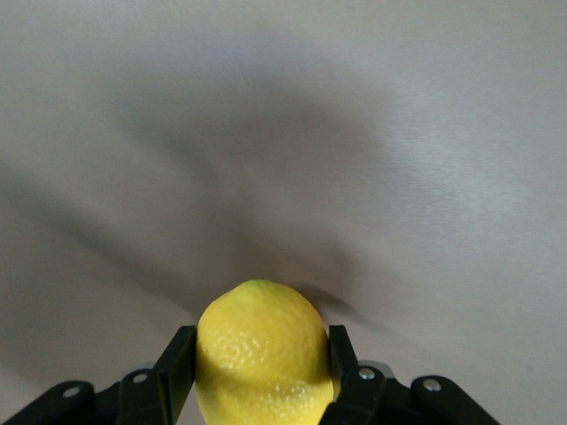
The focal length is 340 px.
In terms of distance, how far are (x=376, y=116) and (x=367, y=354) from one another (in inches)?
4.61

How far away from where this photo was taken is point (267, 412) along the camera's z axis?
121 millimetres

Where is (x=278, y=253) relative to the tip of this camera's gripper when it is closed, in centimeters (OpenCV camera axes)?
(0.7, -4.0, 0.5)

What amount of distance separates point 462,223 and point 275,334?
98 mm

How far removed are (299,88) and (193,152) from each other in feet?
0.190

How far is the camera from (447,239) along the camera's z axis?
15.8cm

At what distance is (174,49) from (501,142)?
151 millimetres

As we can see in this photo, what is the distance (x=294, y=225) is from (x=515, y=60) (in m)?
0.117

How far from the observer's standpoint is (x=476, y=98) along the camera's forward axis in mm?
145

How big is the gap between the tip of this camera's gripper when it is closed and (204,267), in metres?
0.046

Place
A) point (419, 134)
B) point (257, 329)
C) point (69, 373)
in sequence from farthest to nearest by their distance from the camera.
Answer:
point (69, 373) → point (419, 134) → point (257, 329)

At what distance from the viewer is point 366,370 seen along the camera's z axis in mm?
114

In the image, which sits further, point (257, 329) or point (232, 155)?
point (232, 155)

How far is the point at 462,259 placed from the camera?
0.159m

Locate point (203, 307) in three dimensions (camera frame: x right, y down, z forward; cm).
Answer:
(-4.3, 4.9, 17.9)

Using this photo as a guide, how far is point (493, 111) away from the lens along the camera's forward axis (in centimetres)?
14.5

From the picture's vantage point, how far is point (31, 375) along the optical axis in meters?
0.201

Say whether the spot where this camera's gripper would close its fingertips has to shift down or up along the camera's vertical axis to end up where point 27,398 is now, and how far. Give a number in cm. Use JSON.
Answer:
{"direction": "down", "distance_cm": 5.1}

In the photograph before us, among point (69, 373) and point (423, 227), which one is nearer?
point (423, 227)

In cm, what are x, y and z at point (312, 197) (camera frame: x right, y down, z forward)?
(1.2, -0.8, 16.1)

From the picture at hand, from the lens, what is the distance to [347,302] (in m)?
0.170

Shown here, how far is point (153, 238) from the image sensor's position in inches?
6.87

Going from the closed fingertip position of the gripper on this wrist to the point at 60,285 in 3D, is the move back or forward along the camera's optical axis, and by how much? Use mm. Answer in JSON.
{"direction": "forward", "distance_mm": 23}

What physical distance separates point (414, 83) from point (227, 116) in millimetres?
84

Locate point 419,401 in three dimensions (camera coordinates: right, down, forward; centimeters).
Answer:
(3.9, 5.5, 10.0)

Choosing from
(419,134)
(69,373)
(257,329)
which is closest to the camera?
(257,329)

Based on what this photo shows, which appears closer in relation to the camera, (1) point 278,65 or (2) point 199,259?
(1) point 278,65
